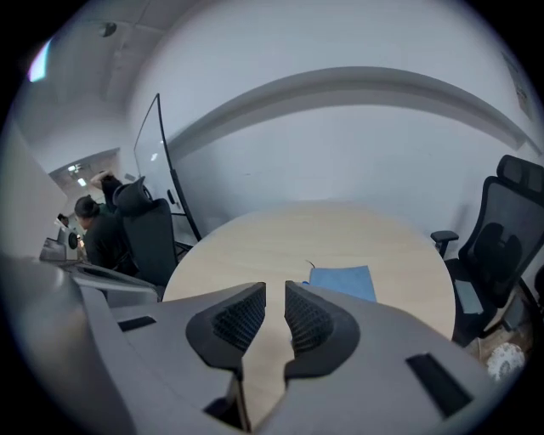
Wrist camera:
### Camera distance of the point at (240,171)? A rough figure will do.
About 102 centimetres.

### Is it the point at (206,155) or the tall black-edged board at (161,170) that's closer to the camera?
The tall black-edged board at (161,170).

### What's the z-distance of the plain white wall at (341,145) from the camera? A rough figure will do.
About 68 centimetres.

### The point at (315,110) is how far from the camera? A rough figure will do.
About 64 centimetres.

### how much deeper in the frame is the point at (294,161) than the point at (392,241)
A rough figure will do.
About 47 centimetres.

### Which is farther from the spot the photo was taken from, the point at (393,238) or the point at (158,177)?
The point at (158,177).

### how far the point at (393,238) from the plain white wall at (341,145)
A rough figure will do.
About 61 centimetres.

